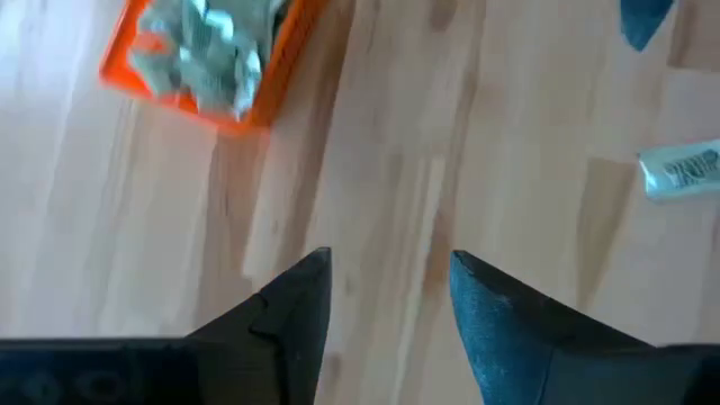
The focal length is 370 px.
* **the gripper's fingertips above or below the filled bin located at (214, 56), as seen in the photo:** below
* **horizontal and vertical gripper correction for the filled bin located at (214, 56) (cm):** 10.6 to the left, then 6.6 up
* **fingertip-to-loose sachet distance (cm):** 24.3
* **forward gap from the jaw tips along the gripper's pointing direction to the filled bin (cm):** 15.3
